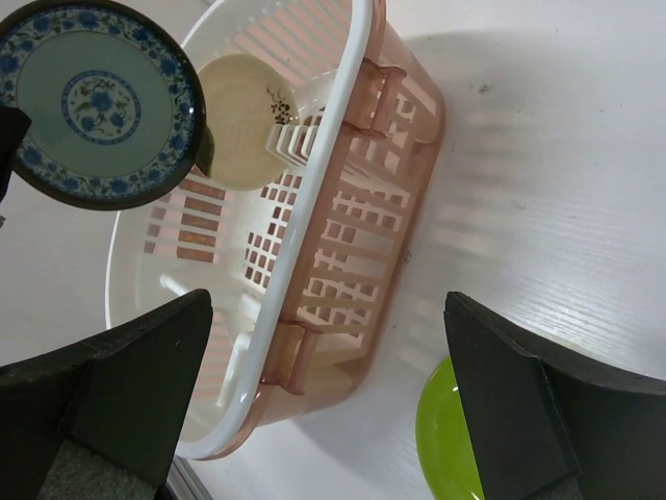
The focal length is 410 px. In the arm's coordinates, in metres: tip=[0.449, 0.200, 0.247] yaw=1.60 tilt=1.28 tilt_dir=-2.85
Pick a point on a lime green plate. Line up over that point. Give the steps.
Lime green plate: pixel (442, 436)
Where the gripper would land: (531, 342)
Error right in the picture ~ -0.075 m
Error up in the picture ~ -0.072 m
Picture right, in the arm's axes = (cos(yaw), sin(yaw)) = (cos(1.60), sin(1.60)) = (-0.029, 1.000)
Picture up, in the arm's axes = (-sin(yaw), cos(yaw)) = (-1.000, -0.029)
Move = error right * picture right + error up * picture up = -0.075 * (-0.029, 1.000) + (-0.072) * (-1.000, -0.029) = (0.074, -0.073) m
Target = tip + move = (0.449, 0.200) + (0.074, -0.073) = (0.523, 0.127) m
Length of the move = sqrt(0.074**2 + (-0.073)**2) = 0.104 m
Lined up before moving (within 0.02 m)? 0.104 >= 0.02, so no
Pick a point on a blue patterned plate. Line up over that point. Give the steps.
Blue patterned plate: pixel (107, 88)
Where the gripper would land: (531, 342)
Error right in the picture ~ -0.197 m
Error up in the picture ~ 0.178 m
Picture right, in the arm's axes = (cos(yaw), sin(yaw)) = (cos(1.60), sin(1.60)) = (-0.029, 1.000)
Picture up, in the arm's axes = (-sin(yaw), cos(yaw)) = (-1.000, -0.029)
Move = error right * picture right + error up * picture up = -0.197 * (-0.029, 1.000) + 0.178 * (-1.000, -0.029) = (-0.172, -0.202) m
Target = tip + move = (0.449, 0.200) + (-0.172, -0.202) = (0.277, -0.002) m
Length of the move = sqrt((-0.172)**2 + (-0.202)**2) = 0.265 m
Lined up before moving (within 0.02 m)? 0.265 >= 0.02, so no
